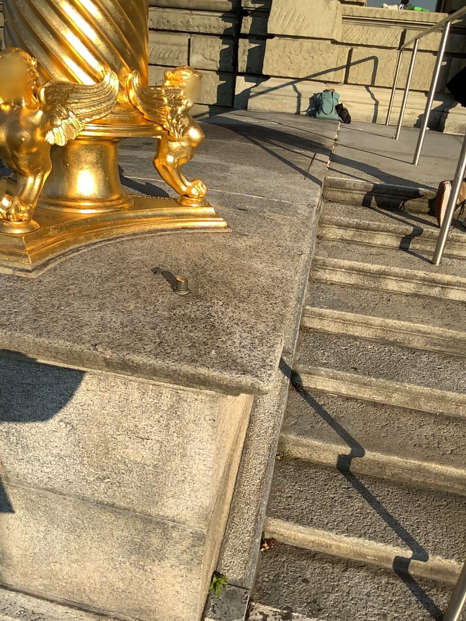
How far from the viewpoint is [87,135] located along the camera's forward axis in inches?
53.0

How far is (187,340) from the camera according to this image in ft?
3.44

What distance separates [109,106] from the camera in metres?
1.37

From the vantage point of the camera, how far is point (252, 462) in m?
1.85

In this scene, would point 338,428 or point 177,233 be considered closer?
point 177,233

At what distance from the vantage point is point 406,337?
7.83ft

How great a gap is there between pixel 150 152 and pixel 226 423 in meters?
1.88

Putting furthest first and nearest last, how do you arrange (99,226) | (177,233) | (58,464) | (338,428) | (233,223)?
1. (338,428)
2. (233,223)
3. (177,233)
4. (99,226)
5. (58,464)

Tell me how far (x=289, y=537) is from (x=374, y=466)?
0.44 m

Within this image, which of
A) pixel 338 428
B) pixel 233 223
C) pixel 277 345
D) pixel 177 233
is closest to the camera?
pixel 277 345

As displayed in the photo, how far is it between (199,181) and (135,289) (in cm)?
121

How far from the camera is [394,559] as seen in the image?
1.76m

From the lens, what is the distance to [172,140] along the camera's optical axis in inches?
64.2

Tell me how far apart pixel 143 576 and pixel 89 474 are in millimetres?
353

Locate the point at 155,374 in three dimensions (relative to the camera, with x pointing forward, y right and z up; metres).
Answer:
(1.01, -0.15, -0.12)

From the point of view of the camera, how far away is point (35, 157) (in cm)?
128

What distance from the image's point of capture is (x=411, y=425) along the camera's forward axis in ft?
6.86

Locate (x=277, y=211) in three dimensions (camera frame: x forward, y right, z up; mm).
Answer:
(2049, 176, 395)

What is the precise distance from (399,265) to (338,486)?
4.29 ft

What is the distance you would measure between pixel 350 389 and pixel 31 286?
1449 millimetres

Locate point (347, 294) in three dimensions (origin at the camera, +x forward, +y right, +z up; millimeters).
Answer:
(2562, 570, 82)

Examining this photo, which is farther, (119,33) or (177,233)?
(177,233)

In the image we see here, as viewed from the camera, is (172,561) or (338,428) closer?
(172,561)
